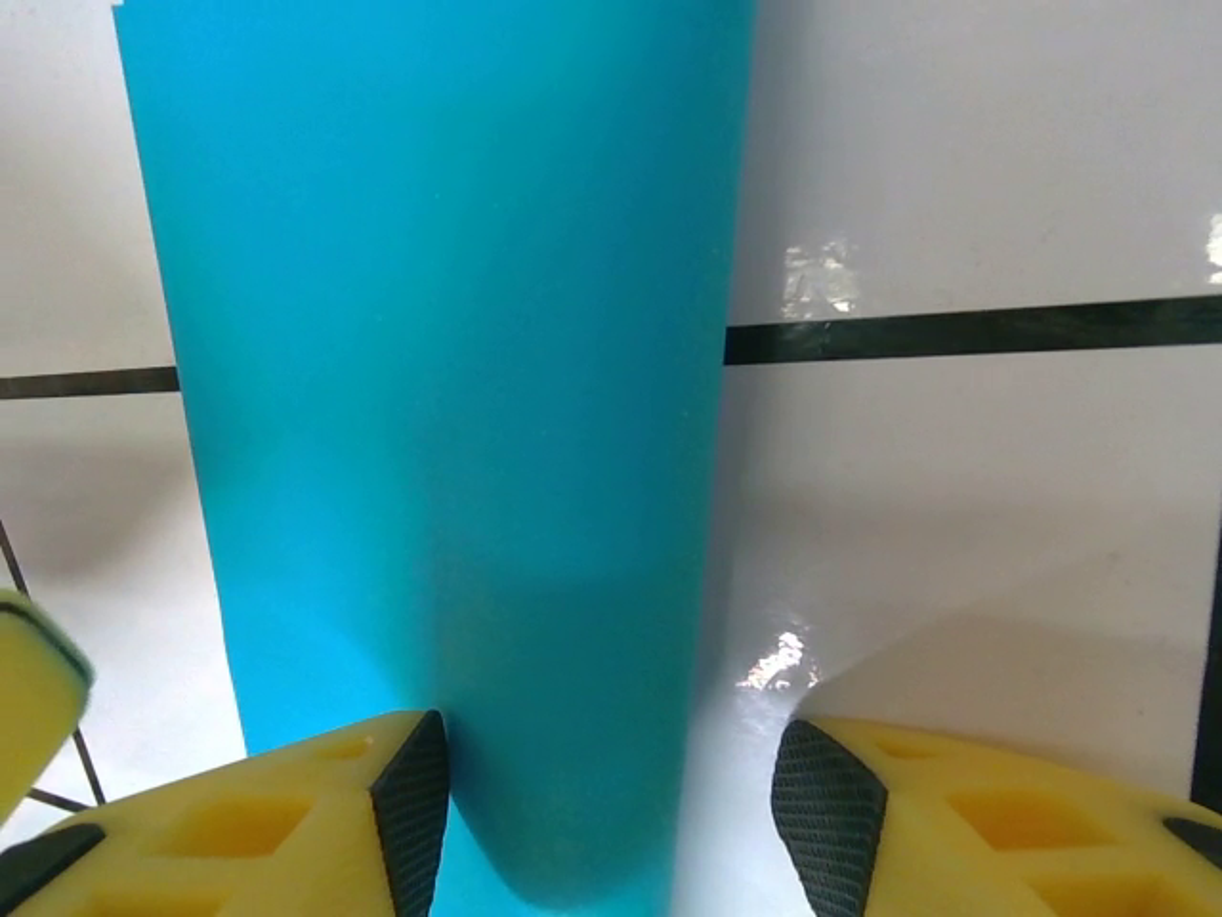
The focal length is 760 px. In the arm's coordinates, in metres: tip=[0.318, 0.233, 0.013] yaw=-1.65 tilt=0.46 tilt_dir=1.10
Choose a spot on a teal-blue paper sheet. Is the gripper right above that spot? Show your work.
Teal-blue paper sheet: at (443, 218)
Going straight down, the gripper lands at: (627, 745)
Gap right in the picture ≈ -0.019 m
Gap up in the picture ≈ 0.063 m
Picture right, in the arm's axes = (cos(yaw), sin(yaw)) = (cos(-1.65), sin(-1.65)) = (-0.079, -0.997)
Picture up, in the arm's axes = (-sin(yaw), cos(yaw)) = (0.997, -0.079)
Move = gap right · picture right + gap up · picture up = -0.019 · (-0.079, -0.997) + 0.063 · (0.997, -0.079) = (0.064, 0.014) m
New position = tip + move = (0.318, 0.233) + (0.064, 0.014) = (0.382, 0.247) m
Length of the move = √(0.064² + 0.014²) = 0.066 m
Lined up (within 0.02 m)? 0.066 ≥ 0.02, so no
